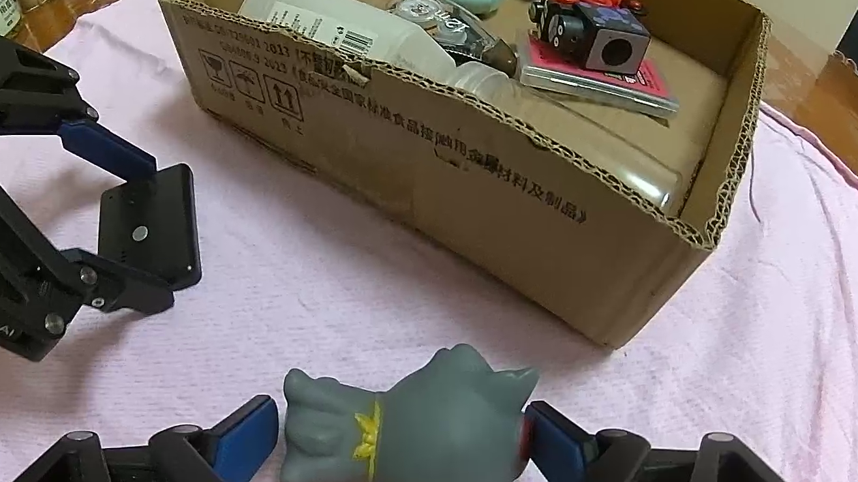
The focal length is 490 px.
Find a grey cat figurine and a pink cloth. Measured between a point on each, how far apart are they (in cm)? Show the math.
Grey cat figurine: at (438, 443), depth ≈ 12.4 cm
Pink cloth: at (800, 340), depth ≈ 17.7 cm
Difference across the image ≈ 18.4 cm
Depth difference = 17.7 - 12.4 = 5.3 cm
Distance = √(difference across the image² + depth difference²) = √(18.4² + 5.3²) = 19.1 cm
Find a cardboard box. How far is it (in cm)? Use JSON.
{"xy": [514, 195], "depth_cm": 14.2}
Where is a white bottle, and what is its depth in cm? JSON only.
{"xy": [333, 19], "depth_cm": 16.1}
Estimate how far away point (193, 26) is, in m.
0.177
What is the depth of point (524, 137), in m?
0.123
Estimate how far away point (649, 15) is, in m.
0.260
